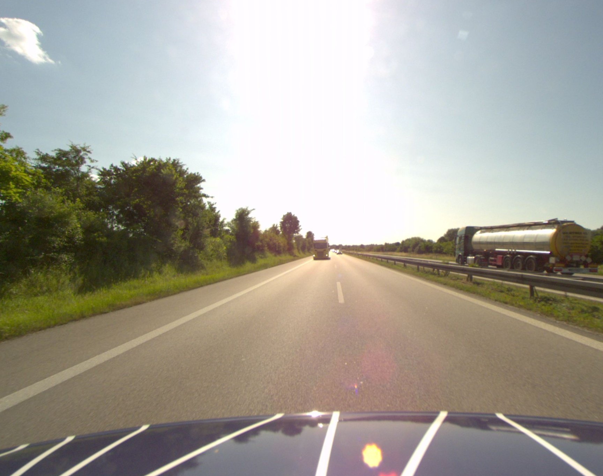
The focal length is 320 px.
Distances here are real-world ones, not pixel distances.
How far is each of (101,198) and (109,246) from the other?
27.4ft

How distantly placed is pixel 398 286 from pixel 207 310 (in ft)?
25.3

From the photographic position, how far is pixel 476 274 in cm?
1105

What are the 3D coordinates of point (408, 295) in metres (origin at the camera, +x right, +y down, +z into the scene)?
(3.71, 1.98, 10.50)

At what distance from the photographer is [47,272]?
42.5 ft

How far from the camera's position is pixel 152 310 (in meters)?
9.73

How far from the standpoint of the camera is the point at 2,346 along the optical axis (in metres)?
6.55

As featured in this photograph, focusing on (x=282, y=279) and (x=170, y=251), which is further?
(x=170, y=251)

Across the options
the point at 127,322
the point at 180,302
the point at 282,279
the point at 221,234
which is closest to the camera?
the point at 127,322

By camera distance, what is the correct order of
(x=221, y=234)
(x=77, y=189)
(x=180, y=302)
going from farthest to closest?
1. (x=221, y=234)
2. (x=77, y=189)
3. (x=180, y=302)

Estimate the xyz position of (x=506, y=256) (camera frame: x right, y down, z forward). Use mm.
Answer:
(15682, 1378, 22532)

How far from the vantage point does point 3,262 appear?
37.0ft

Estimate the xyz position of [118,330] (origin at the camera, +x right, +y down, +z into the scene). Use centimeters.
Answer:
(-400, 206, 748)

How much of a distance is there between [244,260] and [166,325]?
2754 centimetres

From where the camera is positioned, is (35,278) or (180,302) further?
(35,278)

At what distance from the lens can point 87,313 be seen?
916 cm

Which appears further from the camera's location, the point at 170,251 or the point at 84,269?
the point at 170,251

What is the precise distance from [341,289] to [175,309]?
240 inches

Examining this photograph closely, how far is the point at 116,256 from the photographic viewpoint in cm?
1673

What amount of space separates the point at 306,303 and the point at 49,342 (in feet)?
19.8

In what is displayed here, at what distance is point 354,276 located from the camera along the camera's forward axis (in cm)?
1831

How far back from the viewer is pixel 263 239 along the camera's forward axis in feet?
162

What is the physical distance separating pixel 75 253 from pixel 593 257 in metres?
23.7
